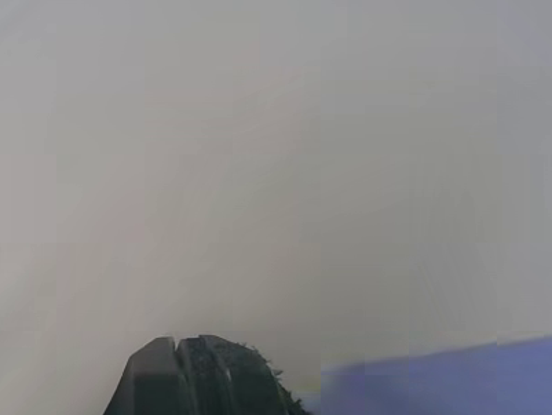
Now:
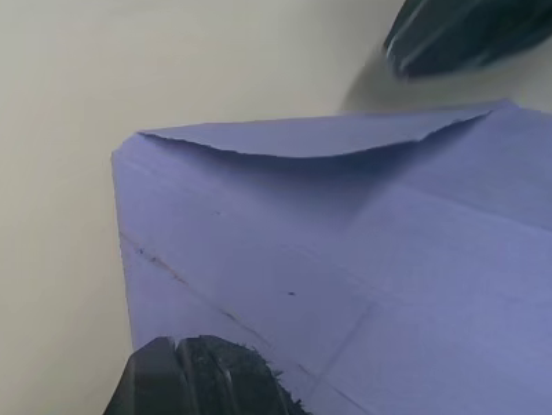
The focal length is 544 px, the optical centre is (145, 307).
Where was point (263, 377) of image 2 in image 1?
on the gripper
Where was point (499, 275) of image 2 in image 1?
out of view
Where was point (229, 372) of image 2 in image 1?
on the gripper
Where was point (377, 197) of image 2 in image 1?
out of view
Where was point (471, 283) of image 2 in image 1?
out of view
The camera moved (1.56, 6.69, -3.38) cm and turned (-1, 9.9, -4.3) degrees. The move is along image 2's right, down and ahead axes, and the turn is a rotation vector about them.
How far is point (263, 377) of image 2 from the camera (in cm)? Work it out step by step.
Match in image 1: it moves with the camera, so can't triangulate
Depth by eye ≈ 7.2 cm
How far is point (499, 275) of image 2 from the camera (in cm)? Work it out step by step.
Match in image 1: out of view, so can't triangulate
Depth by eye ≈ 10.0 cm
